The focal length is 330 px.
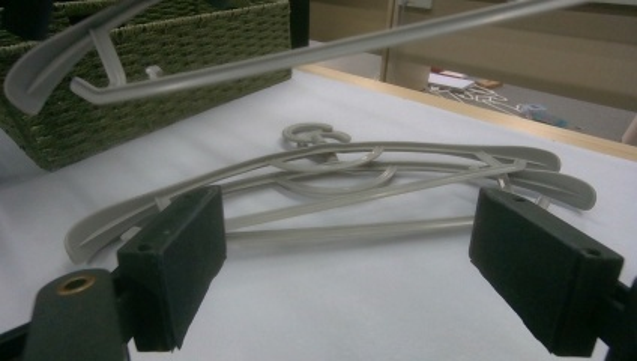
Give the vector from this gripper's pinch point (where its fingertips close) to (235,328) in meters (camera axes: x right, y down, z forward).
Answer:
(-0.060, 0.086, 0.090)

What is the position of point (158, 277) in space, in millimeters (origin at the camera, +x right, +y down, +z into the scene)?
(-31, 19, 64)

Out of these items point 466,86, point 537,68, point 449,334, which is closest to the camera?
point 449,334

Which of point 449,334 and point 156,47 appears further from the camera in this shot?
point 156,47

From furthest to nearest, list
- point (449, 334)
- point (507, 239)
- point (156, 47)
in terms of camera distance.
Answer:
point (156, 47), point (449, 334), point (507, 239)

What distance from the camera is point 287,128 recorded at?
1.309 feet

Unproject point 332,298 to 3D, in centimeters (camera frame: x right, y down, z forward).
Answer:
(1.0, 7.9, 22.0)

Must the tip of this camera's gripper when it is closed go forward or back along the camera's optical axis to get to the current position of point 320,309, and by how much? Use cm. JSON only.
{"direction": "forward", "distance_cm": 10.1}

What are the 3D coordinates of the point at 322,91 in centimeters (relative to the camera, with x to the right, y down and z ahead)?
(0.7, -14.2, 51.8)

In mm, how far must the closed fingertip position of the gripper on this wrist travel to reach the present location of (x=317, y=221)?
169

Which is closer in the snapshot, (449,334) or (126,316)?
(126,316)

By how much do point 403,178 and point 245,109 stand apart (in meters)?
0.25

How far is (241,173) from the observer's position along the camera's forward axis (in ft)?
1.10

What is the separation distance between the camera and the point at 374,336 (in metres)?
0.20

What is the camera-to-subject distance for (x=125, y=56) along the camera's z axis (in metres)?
0.35

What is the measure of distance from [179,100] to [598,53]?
158.0 centimetres

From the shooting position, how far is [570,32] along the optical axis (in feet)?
4.21

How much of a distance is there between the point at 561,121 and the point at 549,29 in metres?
0.74

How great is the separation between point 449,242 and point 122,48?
0.38 metres

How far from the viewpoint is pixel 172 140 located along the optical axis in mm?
388

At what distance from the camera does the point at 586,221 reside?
0.910 ft

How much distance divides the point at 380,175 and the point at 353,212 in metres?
0.07

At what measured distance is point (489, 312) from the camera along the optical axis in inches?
8.29

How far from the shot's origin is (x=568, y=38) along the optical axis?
1.30 metres

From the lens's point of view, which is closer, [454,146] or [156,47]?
[454,146]

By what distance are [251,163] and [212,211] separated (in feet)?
0.74

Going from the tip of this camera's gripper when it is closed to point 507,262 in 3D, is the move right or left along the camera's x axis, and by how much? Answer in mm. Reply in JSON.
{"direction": "right", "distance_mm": 42}
